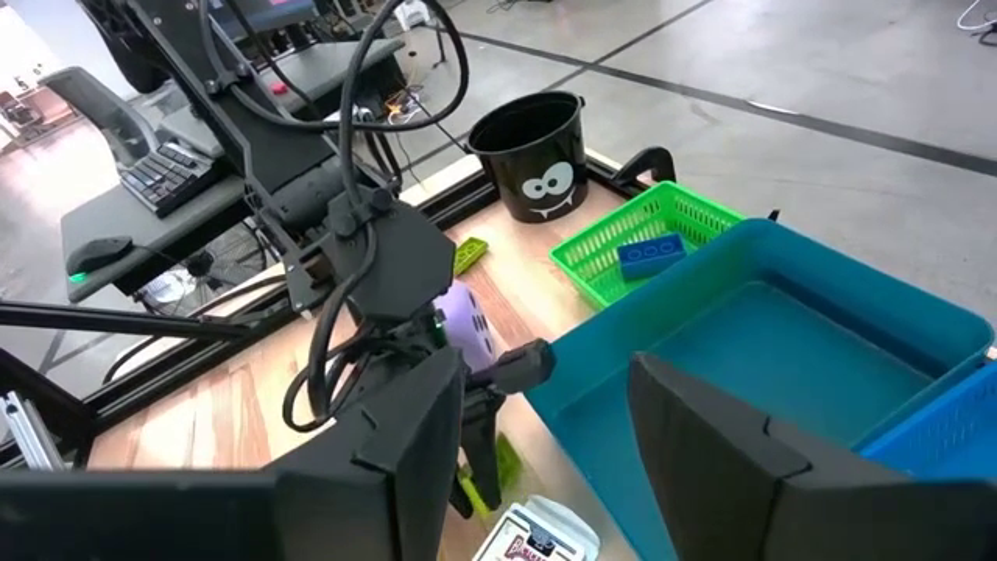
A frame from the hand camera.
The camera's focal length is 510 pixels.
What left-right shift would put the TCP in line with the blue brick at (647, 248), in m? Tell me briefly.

Measured left/right from the fingertips, the blue brick at (647, 248) sits 0.130 meters to the right.

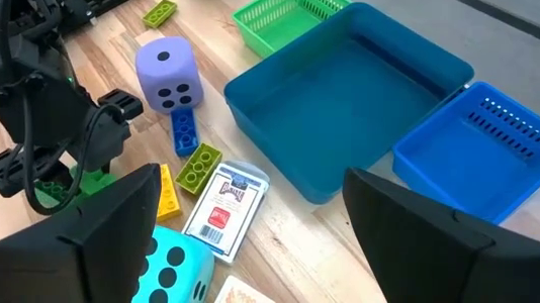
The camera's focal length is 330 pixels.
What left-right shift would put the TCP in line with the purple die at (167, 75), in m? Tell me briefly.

Measured left/right from the fingertips, the purple die at (167, 75) sits 0.082 meters to the left.

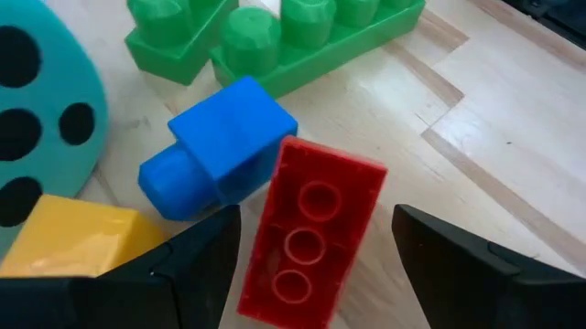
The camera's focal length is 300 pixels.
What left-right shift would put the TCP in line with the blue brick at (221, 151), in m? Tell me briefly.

Measured left/right from the fingertips, the blue brick at (221, 151) sits 0.036 meters to the left.

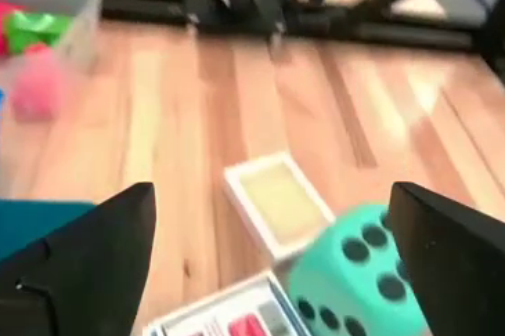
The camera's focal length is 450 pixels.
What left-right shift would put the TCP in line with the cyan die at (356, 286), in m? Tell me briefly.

Measured left/right from the fingertips, the cyan die at (356, 286) sits 0.057 meters to the right.

